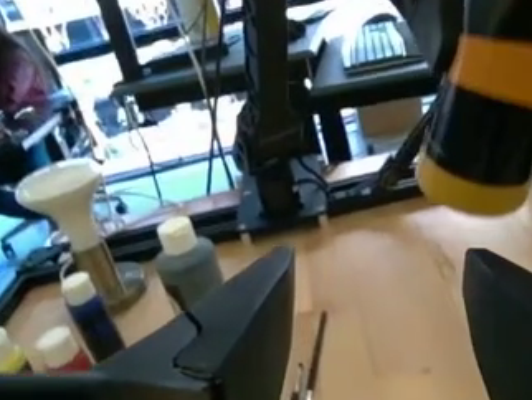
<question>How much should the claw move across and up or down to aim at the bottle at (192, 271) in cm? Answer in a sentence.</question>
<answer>Jog 12.1 centimetres to the left and 16.4 centimetres down.</answer>
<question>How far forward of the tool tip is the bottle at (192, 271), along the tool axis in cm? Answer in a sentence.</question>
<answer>The bottle at (192, 271) is 28.2 centimetres ahead.</answer>
